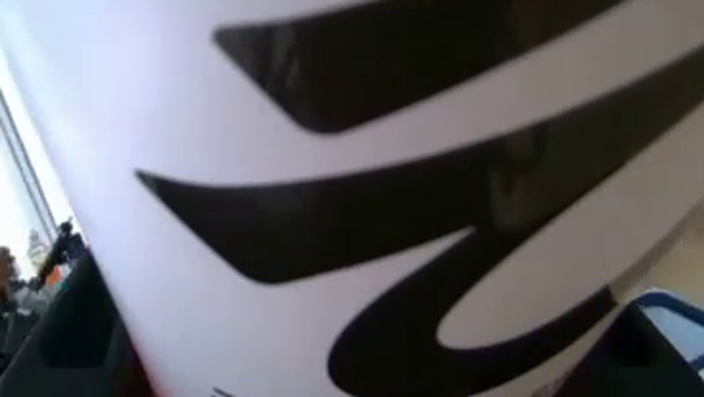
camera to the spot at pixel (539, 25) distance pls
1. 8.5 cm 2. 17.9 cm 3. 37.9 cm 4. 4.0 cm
4

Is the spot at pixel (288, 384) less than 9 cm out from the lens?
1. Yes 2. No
1

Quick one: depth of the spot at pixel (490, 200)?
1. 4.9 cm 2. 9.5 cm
1

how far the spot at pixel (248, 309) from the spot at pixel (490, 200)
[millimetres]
23 mm

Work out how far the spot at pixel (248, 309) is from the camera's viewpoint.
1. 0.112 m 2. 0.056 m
2

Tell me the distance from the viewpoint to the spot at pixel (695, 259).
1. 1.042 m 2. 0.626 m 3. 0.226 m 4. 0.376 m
2

